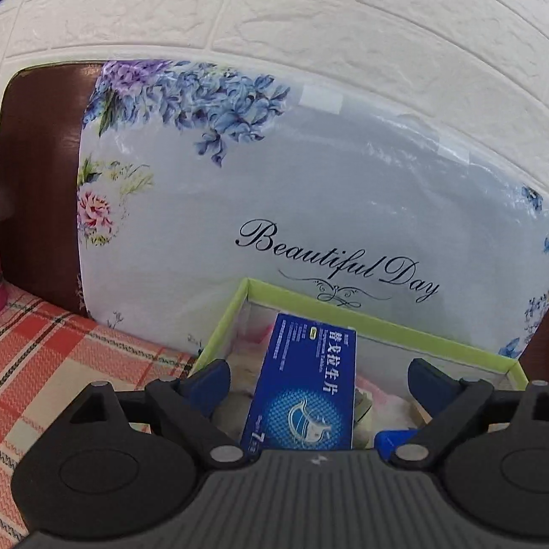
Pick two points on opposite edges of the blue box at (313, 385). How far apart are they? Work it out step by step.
Physical size ≈ 5.6 cm
Edges: (257, 383), (354, 388)
Size in the image = √((354 − 257)² + (388 − 383)²) = 97 px
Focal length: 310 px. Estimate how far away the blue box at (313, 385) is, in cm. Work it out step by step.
Depth = focal length × physical size / size in the image = 310 × 5.6 / 97 = 17.9 cm
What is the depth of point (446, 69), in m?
0.197
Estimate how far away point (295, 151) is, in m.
0.208
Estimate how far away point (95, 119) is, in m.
0.180
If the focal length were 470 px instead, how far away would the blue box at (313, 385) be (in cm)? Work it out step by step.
Depth = focal length × physical size / size in the image = 470 × 5.6 / 97 = 27.1 cm
